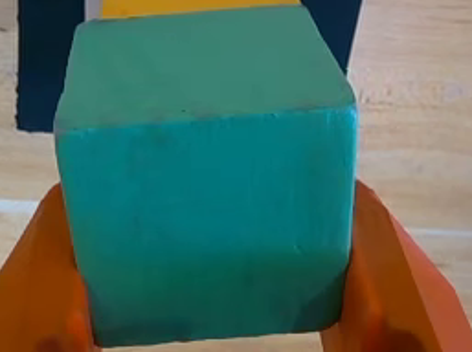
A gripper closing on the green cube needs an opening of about 4.0 centimeters.
